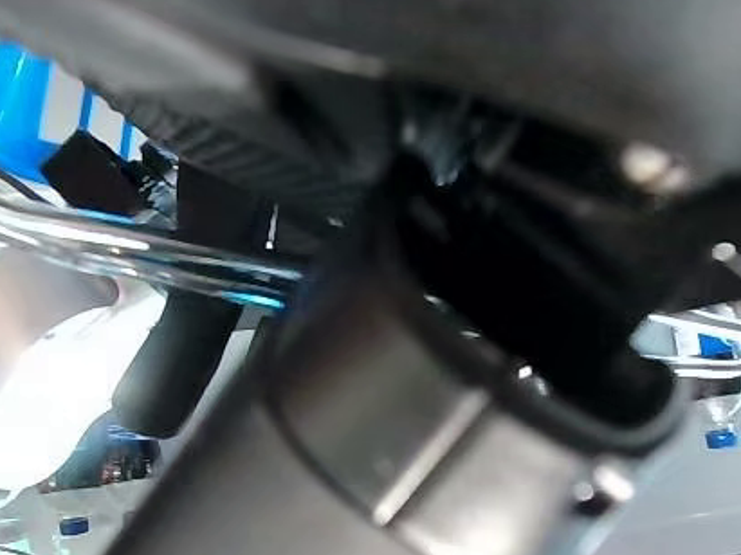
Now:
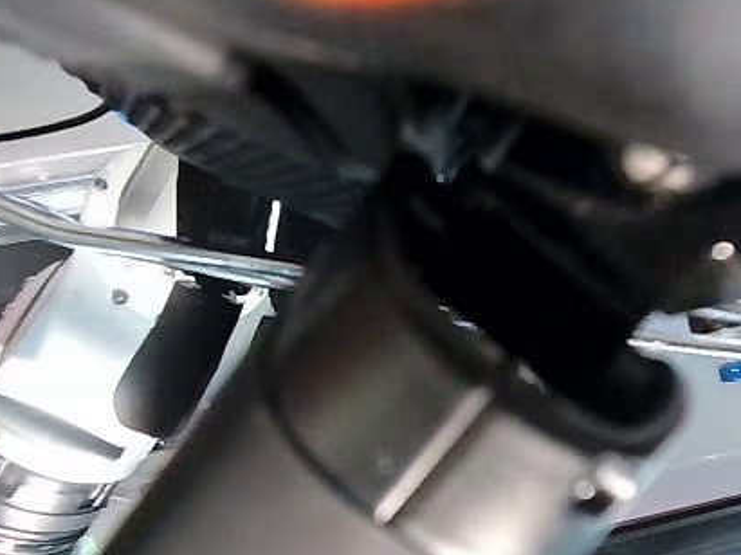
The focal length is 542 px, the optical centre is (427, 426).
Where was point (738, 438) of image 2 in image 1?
[723, 502]
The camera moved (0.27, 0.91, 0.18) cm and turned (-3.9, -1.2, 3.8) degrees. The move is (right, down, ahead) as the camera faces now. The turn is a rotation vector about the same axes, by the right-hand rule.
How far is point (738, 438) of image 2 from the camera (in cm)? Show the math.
In image 1: (723, 502)
Lens distortion: small
Without the rotation = (723, 502) rotated by (3.9, 1.2, -3.8) degrees = (739, 445)
Parallax in y = 445 - 438 = 7 px, too small to triangulate
Depth by eye ~ 74.2 cm
